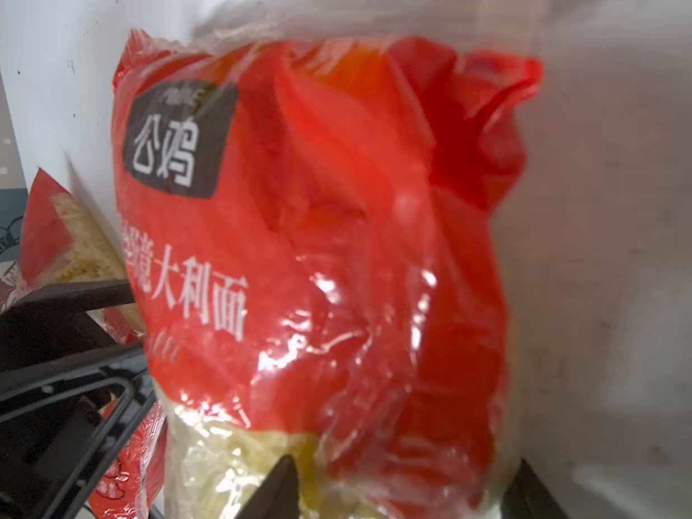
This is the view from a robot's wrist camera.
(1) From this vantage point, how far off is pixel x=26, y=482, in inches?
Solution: 5.6in
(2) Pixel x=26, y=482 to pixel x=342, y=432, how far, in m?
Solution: 0.123m
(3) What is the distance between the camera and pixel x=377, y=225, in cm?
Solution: 7.0cm
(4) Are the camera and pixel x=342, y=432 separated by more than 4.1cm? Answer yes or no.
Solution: Yes
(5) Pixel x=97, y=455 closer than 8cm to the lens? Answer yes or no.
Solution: No
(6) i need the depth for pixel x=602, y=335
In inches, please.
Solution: 2.9in
